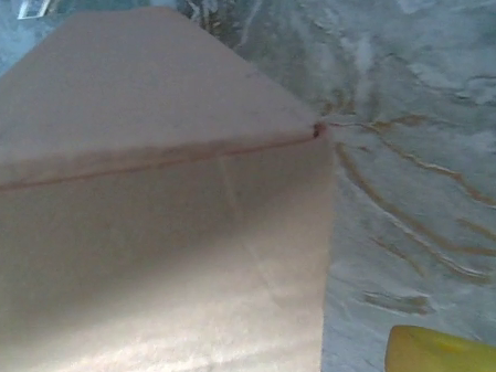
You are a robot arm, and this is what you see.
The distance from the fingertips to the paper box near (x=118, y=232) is five centimetres.
